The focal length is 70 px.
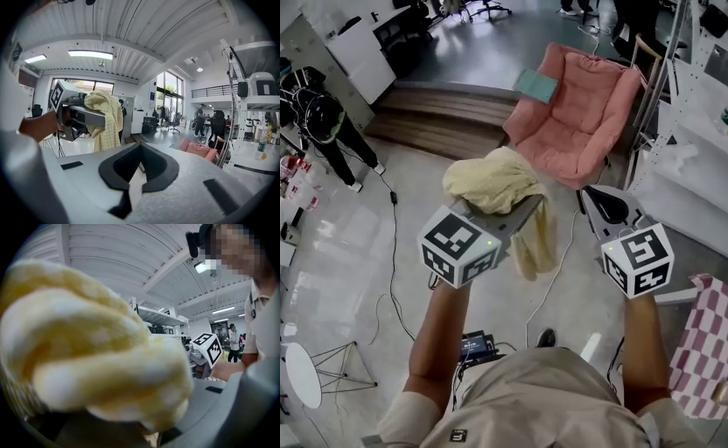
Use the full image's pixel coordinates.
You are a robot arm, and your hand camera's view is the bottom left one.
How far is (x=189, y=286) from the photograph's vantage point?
5.075 feet

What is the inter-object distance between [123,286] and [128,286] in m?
0.14

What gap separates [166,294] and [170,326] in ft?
4.47

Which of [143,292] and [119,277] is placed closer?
[119,277]

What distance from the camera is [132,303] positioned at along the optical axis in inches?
36.01

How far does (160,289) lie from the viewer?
1821mm

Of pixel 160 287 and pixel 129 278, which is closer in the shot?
pixel 129 278

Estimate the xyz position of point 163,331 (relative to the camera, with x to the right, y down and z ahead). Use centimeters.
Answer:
(54.7, -12.3, 153.9)

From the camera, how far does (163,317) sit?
4.581 feet

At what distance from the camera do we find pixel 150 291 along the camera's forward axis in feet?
6.17

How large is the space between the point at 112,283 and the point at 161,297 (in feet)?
5.58

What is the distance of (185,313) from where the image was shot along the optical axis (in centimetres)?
336.1

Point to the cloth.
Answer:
[87,355]

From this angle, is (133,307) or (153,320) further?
(153,320)

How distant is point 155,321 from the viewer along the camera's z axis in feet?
5.35

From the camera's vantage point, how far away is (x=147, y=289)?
164.1 centimetres

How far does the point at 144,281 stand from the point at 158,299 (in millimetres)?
775

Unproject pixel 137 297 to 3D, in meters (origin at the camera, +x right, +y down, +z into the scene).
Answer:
(-0.083, -1.190, 1.820)
